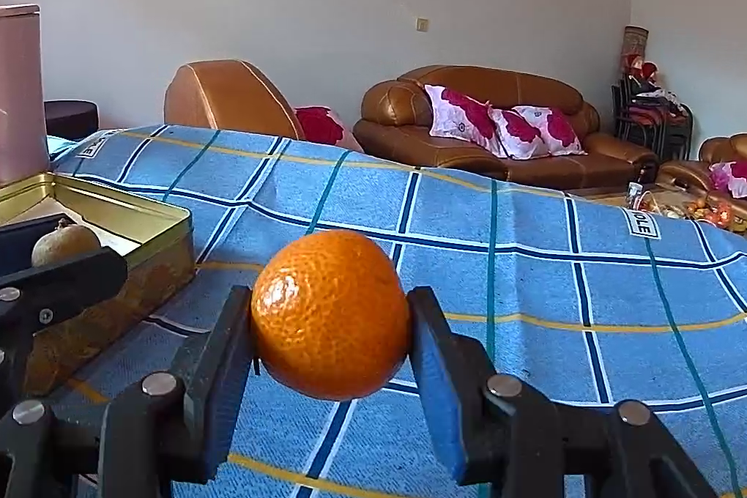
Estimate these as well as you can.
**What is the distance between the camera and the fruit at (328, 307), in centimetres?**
9.8

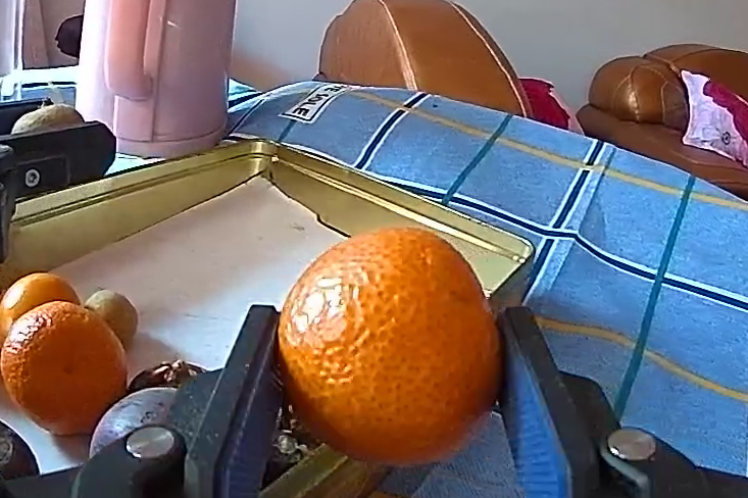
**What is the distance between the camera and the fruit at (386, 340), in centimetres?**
9.8

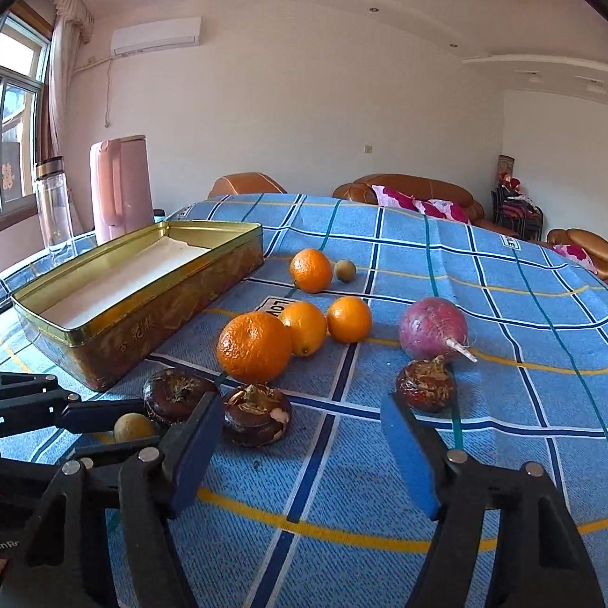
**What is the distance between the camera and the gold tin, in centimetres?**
16.2

